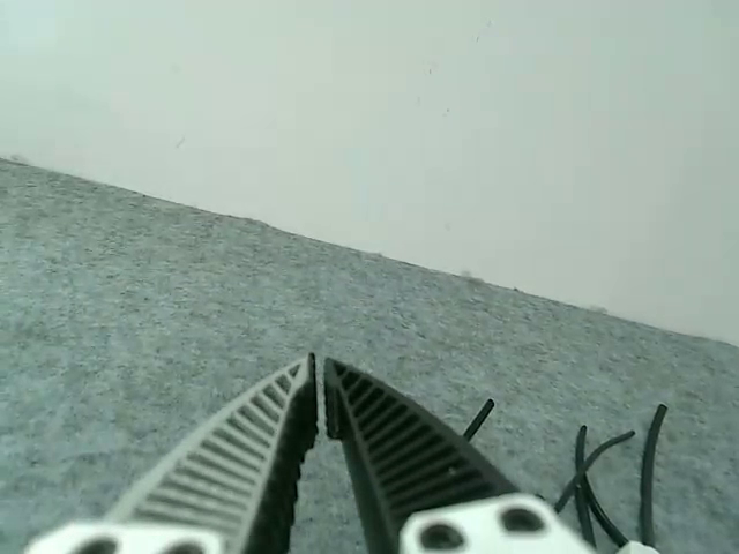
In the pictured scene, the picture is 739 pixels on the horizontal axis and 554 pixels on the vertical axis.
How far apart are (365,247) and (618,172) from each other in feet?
0.702

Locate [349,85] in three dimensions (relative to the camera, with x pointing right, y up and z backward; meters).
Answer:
(-0.014, 0.147, -0.399)

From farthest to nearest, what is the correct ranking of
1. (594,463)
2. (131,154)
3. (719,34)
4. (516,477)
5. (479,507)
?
(131,154) > (719,34) > (594,463) > (516,477) > (479,507)

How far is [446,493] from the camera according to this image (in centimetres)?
8.4

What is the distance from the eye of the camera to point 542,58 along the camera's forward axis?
0.384m

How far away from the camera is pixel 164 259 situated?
0.363m

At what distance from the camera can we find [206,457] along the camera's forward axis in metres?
0.093

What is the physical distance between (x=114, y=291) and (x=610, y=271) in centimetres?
39.1

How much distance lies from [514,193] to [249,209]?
0.223 meters

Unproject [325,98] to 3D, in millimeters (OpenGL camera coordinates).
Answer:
(-33, 139, -404)

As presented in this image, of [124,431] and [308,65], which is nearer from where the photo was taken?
[124,431]

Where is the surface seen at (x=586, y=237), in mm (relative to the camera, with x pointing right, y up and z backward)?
(185, 35, -444)

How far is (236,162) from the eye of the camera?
1.407ft

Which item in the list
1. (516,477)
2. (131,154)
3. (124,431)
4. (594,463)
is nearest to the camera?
(124,431)

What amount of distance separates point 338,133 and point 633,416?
0.967 ft

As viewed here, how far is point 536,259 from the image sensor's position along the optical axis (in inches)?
17.89

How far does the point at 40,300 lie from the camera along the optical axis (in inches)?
11.54

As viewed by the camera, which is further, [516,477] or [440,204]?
[440,204]

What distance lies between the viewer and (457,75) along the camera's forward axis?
0.392m

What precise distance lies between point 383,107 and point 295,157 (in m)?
0.082

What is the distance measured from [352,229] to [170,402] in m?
0.237

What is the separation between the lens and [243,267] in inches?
15.00

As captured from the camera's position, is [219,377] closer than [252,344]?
Yes
